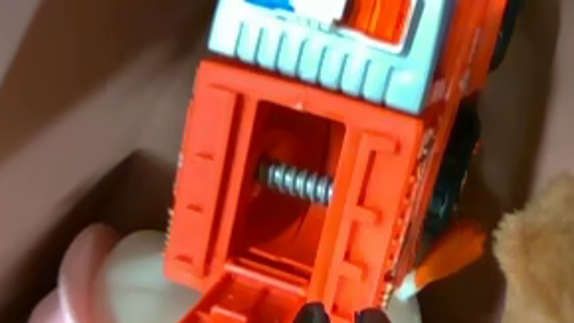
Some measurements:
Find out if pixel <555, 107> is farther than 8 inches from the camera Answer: no
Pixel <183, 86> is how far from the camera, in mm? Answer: 191
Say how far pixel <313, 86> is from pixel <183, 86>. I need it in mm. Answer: 90
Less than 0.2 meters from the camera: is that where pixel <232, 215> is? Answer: yes
